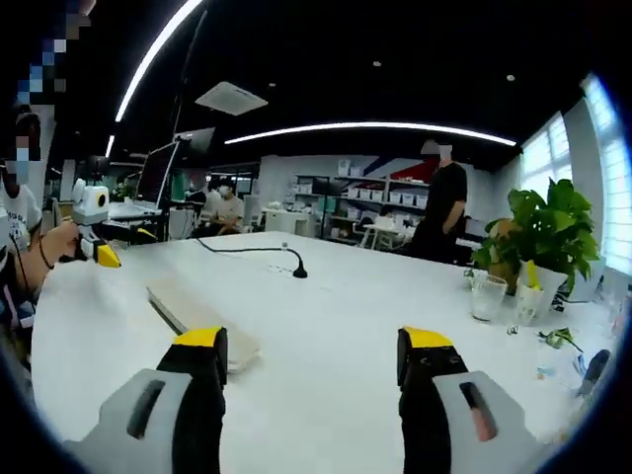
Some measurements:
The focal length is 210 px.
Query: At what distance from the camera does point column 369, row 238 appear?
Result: around 3390mm
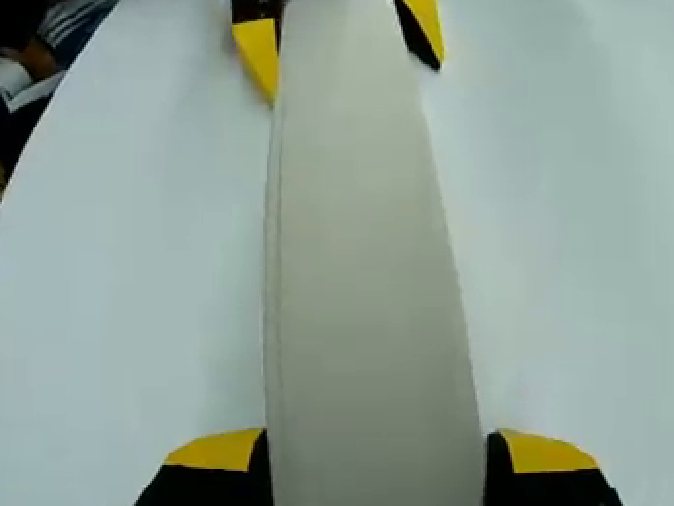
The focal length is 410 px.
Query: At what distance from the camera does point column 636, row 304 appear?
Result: around 129mm
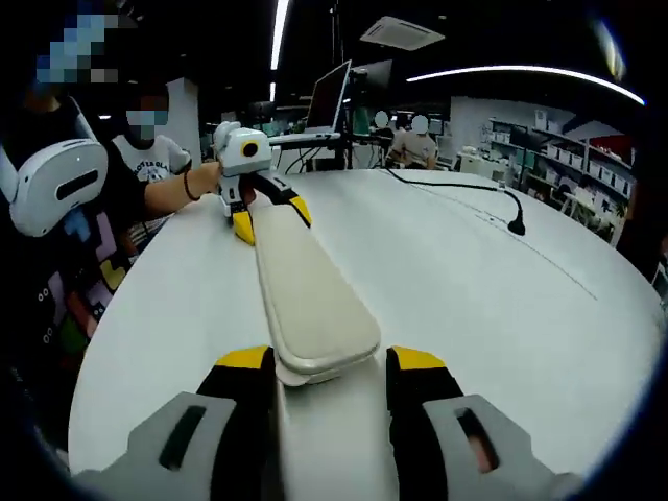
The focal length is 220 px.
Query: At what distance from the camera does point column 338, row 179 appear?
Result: around 564mm
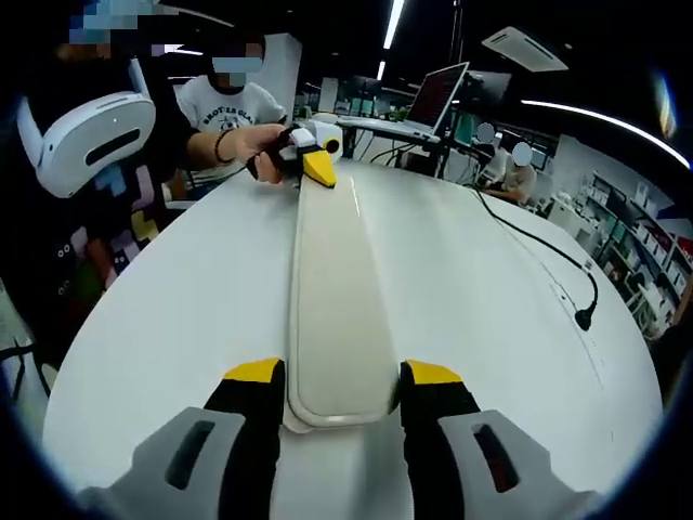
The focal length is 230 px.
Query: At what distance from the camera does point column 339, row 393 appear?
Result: around 95mm
